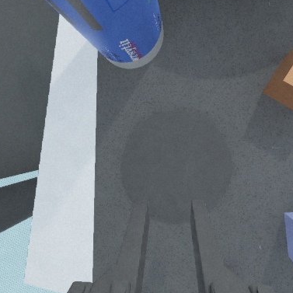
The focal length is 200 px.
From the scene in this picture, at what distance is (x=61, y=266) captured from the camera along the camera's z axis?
19.8 cm

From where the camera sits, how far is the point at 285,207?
0.498ft

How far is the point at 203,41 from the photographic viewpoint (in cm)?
15.7

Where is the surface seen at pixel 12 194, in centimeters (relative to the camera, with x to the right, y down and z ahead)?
(-27.7, 9.7, 44.4)

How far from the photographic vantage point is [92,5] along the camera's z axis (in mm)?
89

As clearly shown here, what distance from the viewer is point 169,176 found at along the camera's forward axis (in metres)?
0.17

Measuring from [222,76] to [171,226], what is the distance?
5.36 inches

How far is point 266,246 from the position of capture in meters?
0.16

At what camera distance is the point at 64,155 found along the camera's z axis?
190 mm

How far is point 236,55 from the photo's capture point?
152mm

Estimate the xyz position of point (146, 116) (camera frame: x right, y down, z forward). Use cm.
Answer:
(0.2, -2.7, 17.1)

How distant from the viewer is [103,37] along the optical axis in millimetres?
116

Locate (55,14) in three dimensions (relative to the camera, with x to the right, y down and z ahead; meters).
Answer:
(-0.261, -0.388, 0.583)
